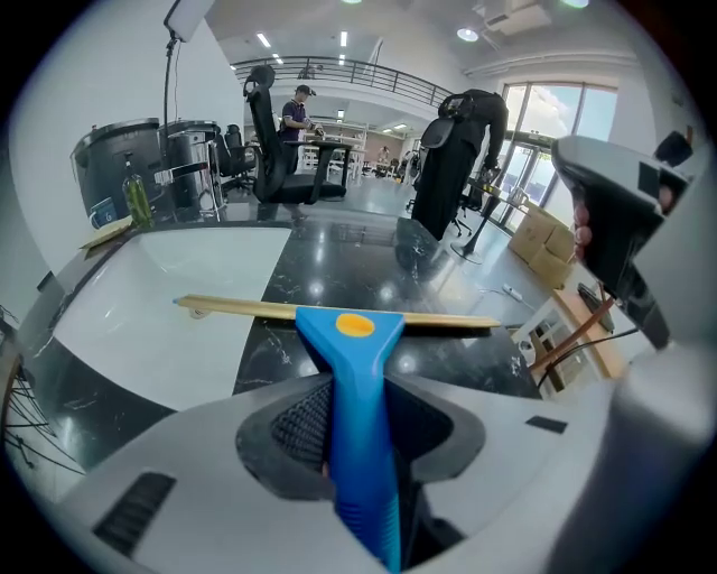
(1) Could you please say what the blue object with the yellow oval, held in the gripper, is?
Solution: A squeegee
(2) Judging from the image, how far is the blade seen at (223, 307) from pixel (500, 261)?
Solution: about 270.4 cm
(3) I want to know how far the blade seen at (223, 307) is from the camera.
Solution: about 13.6 cm
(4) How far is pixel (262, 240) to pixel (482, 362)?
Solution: about 33.0 cm
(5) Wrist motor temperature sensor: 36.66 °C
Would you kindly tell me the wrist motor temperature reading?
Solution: The wrist motor temperature reading is 36.66 °C.
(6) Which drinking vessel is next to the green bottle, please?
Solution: Mug
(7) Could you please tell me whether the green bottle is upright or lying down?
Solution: Upright
